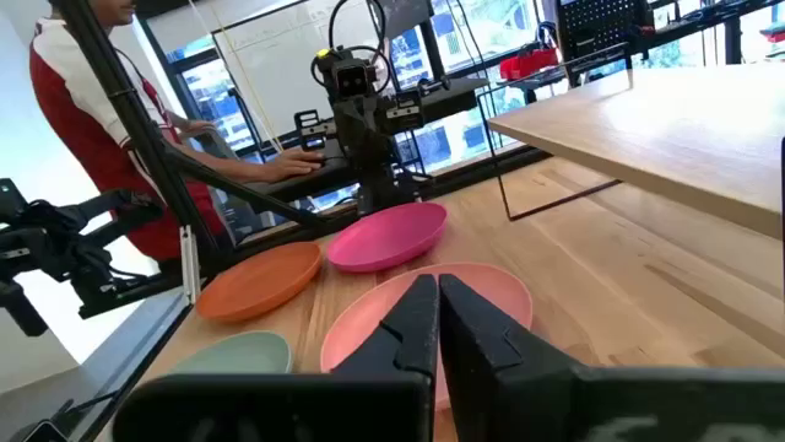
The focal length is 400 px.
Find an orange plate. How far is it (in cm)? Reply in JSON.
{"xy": [271, 276], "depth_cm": 65.5}
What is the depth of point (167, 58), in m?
3.35
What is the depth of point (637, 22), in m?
2.16
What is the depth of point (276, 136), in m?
3.34
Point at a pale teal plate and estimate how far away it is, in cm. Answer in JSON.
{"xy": [252, 354], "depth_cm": 45.9}
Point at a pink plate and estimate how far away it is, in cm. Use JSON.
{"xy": [390, 237], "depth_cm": 64.1}
